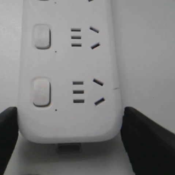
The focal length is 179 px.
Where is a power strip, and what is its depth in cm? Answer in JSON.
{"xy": [70, 120], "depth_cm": 11.8}
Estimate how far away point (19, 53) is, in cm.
16.2
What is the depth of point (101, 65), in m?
0.132
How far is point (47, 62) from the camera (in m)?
0.130
